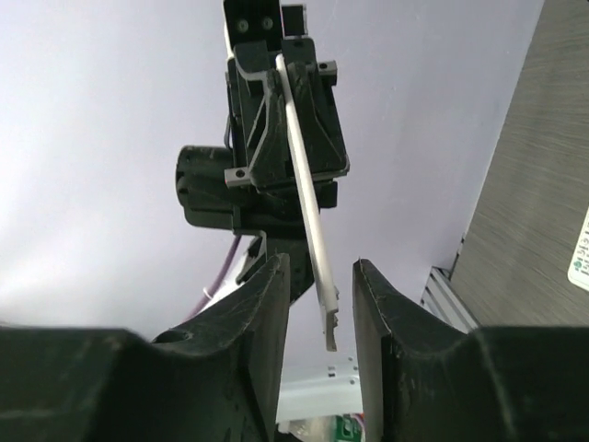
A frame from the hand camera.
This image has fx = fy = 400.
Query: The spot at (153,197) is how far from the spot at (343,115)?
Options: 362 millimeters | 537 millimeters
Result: 362 millimeters
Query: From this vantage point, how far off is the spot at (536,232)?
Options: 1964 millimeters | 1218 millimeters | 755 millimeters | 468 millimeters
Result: 468 millimeters
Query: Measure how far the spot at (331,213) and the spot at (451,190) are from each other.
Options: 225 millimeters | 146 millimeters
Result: 225 millimeters
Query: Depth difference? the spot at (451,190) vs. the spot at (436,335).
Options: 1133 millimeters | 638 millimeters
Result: 638 millimeters
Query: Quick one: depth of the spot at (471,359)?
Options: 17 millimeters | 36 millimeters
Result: 36 millimeters
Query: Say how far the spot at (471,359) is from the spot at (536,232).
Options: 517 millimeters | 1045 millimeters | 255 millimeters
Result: 517 millimeters
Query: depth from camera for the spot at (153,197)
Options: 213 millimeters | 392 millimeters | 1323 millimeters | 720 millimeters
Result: 720 millimeters
